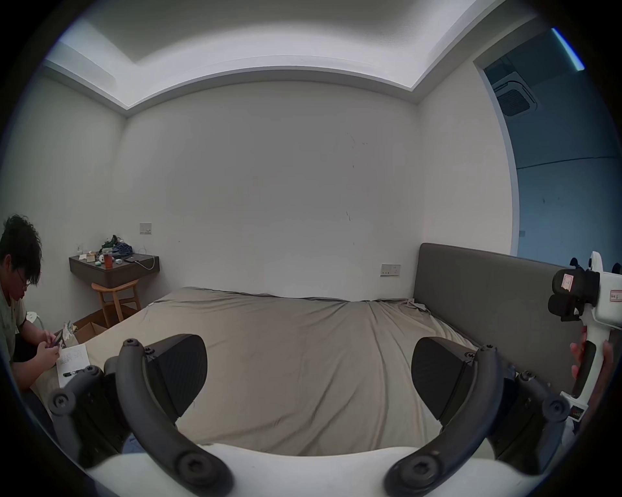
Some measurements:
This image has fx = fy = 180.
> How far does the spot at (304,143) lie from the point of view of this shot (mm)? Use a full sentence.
The spot at (304,143) appears at a camera distance of 1248 millimetres.
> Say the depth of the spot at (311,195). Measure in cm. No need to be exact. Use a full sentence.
The spot at (311,195) is at a depth of 130 centimetres.
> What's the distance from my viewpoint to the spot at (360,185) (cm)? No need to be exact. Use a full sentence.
The spot at (360,185) lies at roughly 131 centimetres from the camera.
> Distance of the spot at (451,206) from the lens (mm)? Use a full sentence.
Relative to the camera, the spot at (451,206) sits at a depth of 1037 millimetres.
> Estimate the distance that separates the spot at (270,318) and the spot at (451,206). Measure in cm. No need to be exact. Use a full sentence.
The spot at (270,318) and the spot at (451,206) sit about 143 centimetres from each other.
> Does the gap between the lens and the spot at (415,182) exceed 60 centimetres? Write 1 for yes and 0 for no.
1
